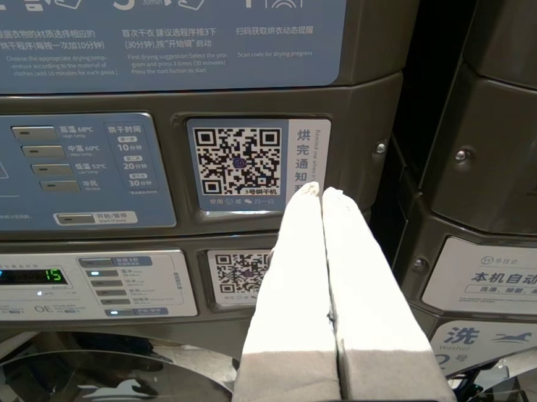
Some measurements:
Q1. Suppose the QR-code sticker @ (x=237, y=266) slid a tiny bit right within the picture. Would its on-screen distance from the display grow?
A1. yes

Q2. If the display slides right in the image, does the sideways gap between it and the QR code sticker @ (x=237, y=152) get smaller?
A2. yes

